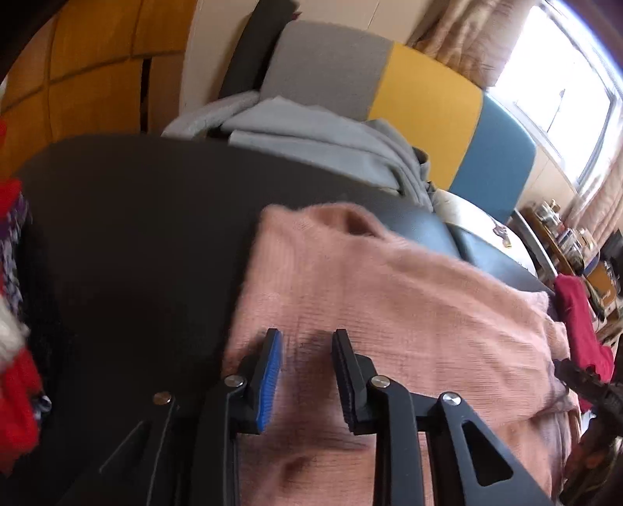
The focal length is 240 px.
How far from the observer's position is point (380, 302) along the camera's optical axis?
0.146 m

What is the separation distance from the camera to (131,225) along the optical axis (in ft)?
0.577

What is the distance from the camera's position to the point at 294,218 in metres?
0.178

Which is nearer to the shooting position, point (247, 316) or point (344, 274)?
point (247, 316)

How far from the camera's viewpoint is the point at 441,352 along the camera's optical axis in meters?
0.129

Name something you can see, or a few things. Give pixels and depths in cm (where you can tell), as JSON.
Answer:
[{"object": "pink knitted sweater", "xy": [389, 296], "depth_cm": 14.9}, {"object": "dark red garment", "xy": [580, 323]}, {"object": "wooden wardrobe", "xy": [97, 70]}]

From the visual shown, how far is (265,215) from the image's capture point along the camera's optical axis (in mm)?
175

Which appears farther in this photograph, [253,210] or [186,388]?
[253,210]

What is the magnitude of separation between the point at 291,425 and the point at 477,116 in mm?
998

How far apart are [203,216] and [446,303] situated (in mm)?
219

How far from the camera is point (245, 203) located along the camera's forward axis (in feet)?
0.761

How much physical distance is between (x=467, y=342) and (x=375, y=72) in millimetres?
832

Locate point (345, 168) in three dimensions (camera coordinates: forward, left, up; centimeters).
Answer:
(50.5, -9.0, 23.0)

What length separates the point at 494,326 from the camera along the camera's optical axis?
14.5cm

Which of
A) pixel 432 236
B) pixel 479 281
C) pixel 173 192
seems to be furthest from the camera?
pixel 432 236

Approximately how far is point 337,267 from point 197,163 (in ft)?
0.773

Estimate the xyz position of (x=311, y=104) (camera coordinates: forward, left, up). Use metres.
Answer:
(0.674, -0.019, 0.564)

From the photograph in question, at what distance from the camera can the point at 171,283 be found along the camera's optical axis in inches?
6.09
